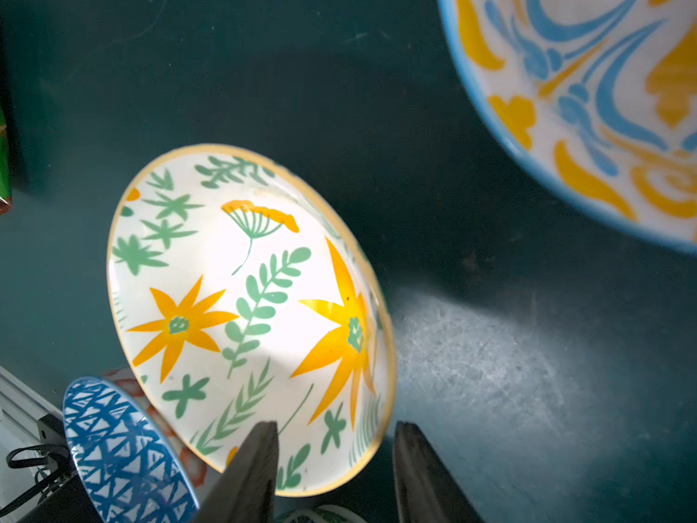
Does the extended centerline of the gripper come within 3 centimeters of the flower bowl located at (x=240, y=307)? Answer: no
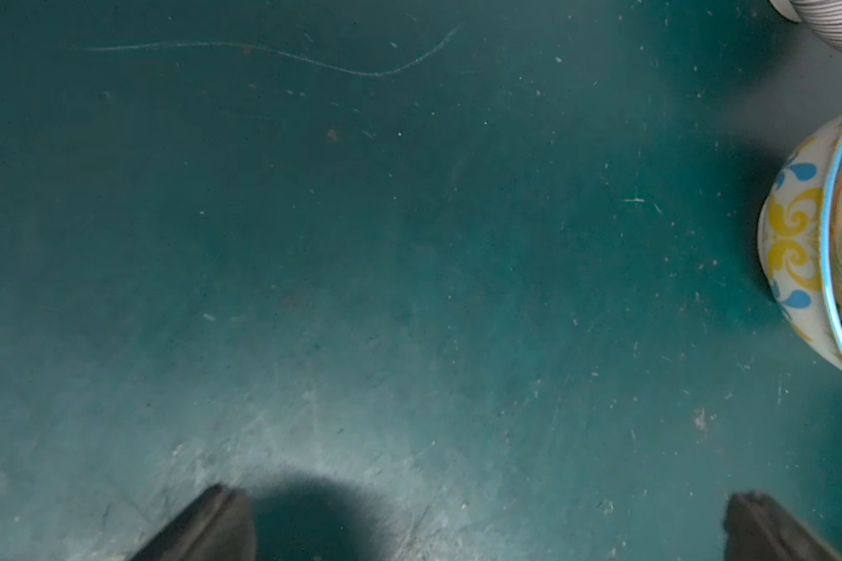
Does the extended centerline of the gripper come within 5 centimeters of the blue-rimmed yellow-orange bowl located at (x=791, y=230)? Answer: no
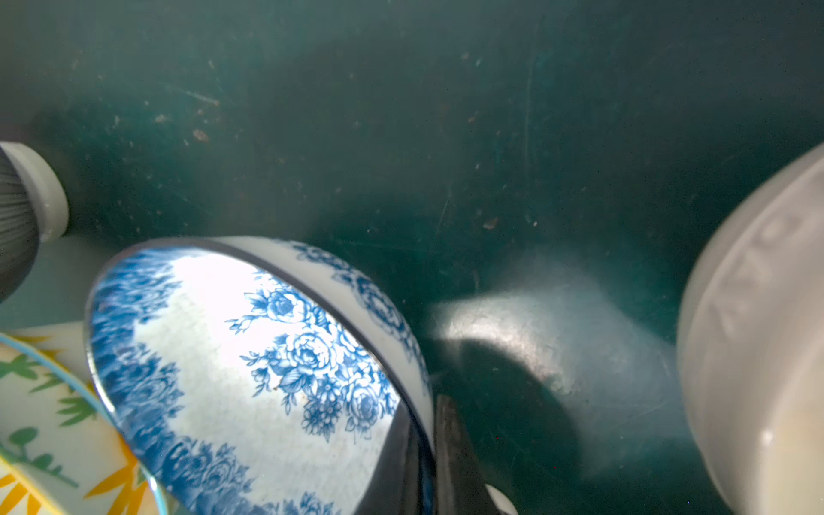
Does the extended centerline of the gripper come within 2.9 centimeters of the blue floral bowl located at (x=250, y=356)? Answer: no
